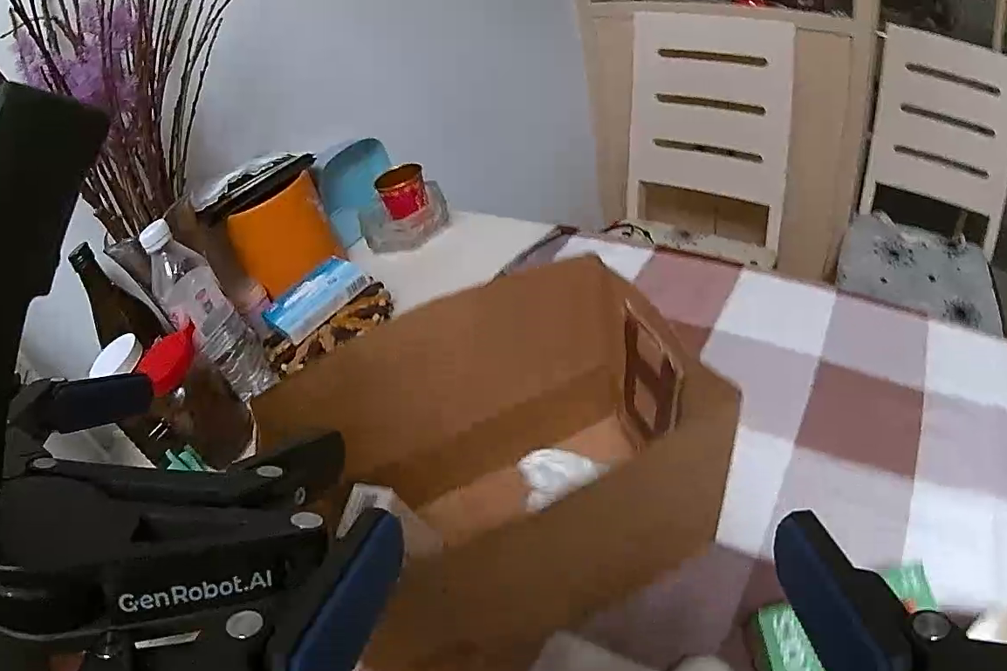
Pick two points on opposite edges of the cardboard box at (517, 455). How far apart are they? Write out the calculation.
Actual size ≈ 21.2 cm
Edge pixels: (443, 299), (593, 612)
Apparent size = √((593 − 443)² + (612 − 299)²) = 347 px
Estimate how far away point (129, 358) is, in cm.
38.9
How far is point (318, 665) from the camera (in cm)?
6.9
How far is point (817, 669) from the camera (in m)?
0.243
